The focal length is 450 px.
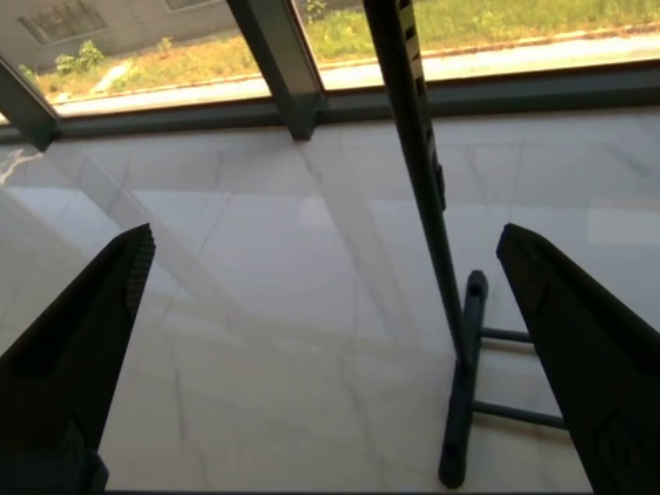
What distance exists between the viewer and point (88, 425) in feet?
0.486

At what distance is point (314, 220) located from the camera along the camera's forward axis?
0.857m

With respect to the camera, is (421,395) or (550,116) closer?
(421,395)

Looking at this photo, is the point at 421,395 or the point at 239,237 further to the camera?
the point at 239,237

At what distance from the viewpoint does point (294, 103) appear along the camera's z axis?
0.955 metres

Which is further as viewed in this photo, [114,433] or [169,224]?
[169,224]

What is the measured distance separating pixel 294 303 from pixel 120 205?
59.2cm

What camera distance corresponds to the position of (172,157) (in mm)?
1122

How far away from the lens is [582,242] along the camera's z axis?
69.8 centimetres

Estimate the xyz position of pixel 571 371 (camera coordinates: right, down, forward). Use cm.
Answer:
(9.0, 4.7, 17.7)

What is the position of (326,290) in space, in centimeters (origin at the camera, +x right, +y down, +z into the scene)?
(-0.7, 7.2, 75.3)

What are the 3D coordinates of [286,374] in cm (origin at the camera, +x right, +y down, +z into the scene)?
(-6.7, 19.5, 68.3)

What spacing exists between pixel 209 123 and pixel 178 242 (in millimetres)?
389

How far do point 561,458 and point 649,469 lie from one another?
0.475 meters

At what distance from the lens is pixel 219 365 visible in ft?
2.374

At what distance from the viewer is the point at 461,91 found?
91.9cm

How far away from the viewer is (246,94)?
1.133 metres

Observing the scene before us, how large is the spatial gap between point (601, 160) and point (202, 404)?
759 millimetres

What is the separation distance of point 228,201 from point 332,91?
0.339 meters

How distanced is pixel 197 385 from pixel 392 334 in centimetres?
32.4

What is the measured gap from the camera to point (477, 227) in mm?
759
